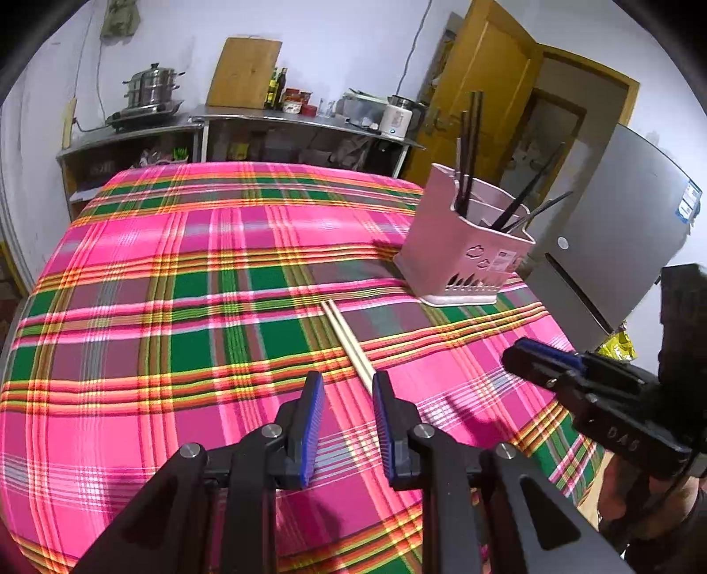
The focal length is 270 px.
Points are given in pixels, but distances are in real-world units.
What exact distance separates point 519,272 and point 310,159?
2.123m

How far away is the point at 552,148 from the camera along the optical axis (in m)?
2.309

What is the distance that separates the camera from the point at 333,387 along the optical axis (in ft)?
0.671

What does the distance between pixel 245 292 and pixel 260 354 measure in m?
0.070

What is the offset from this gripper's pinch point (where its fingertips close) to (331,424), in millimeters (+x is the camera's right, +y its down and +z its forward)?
(-13, 49, 53)

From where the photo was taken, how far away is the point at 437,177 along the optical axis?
0.870 feet

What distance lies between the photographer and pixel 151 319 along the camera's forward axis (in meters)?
0.190

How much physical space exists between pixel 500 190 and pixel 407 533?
420 millimetres

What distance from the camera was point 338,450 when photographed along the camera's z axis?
0.170m

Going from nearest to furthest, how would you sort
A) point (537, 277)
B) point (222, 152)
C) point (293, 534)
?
point (293, 534) < point (537, 277) < point (222, 152)

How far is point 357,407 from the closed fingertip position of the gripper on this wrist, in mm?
79

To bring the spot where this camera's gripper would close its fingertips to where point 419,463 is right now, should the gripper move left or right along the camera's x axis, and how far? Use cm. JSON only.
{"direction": "right", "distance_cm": 2.1}

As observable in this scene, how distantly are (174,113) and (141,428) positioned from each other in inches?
55.76

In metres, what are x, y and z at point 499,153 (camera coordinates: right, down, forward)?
(1.134, -1.189, 1.597)

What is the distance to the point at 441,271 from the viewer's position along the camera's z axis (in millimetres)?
284

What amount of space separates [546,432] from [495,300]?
208 mm

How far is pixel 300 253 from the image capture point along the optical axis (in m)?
0.307

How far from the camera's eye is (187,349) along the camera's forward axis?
18.6 cm

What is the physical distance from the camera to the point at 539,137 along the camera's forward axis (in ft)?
7.927

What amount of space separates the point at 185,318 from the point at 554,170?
3347mm

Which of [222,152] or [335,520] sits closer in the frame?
[335,520]

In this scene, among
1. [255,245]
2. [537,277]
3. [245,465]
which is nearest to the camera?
[245,465]

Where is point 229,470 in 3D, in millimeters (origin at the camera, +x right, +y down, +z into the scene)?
(-35, 47, 63)

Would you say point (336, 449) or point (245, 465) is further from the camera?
point (336, 449)

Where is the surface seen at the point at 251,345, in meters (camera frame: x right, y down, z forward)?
(-0.080, 0.030, 0.208)

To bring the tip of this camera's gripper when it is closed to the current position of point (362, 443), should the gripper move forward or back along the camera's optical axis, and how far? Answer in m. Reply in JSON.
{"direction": "forward", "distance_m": 0.049}

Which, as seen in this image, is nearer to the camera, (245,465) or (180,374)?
(245,465)
